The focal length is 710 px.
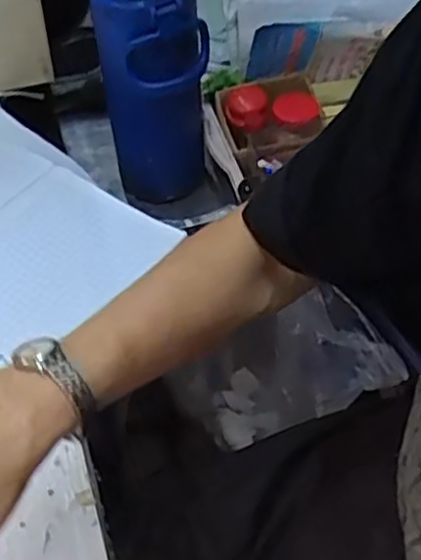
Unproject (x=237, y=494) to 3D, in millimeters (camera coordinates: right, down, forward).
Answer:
(19, 157, 524)

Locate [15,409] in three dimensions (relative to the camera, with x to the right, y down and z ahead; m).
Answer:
(-0.095, 0.063, 0.339)

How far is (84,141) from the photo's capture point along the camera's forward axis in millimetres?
900

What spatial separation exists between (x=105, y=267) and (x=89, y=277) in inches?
0.67

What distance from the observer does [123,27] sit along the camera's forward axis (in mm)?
627

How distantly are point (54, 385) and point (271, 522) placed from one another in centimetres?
23.1

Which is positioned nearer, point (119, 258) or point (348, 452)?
point (348, 452)

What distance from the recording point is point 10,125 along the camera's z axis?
0.715m

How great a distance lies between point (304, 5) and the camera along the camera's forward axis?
779 mm

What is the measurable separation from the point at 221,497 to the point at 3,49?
496 mm

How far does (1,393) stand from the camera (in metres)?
0.345

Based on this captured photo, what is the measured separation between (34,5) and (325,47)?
302mm

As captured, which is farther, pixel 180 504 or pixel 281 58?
pixel 281 58

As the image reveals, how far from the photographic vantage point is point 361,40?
2.513ft

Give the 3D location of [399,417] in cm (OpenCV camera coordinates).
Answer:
(13.5, 9.9, 52.6)

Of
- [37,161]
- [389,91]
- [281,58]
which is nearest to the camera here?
[389,91]

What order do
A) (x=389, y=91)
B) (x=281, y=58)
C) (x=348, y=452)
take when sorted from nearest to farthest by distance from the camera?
1. (x=389, y=91)
2. (x=348, y=452)
3. (x=281, y=58)

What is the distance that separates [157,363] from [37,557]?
15.8cm

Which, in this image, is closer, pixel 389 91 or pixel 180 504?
pixel 389 91

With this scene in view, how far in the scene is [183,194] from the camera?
819 millimetres

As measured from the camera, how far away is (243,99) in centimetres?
77.8

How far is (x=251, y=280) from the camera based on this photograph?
1.418ft

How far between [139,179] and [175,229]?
0.189 meters
